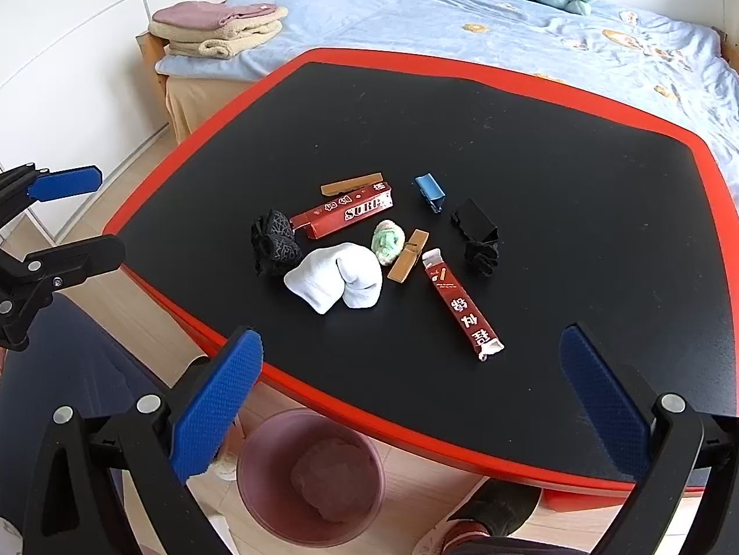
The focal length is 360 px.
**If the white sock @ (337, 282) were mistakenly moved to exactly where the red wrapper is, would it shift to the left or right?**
Right

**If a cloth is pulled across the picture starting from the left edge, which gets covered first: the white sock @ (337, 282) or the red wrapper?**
The white sock

